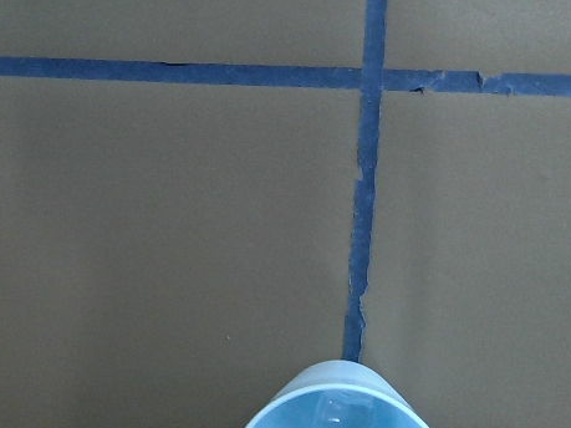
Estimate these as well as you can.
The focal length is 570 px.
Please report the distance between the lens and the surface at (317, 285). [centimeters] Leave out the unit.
27.1
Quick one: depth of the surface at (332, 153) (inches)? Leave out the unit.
10.7
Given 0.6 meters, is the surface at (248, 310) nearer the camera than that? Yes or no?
yes
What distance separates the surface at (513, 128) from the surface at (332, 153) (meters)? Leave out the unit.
0.081
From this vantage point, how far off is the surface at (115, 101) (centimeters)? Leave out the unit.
28.2
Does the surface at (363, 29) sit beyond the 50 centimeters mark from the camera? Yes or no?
no
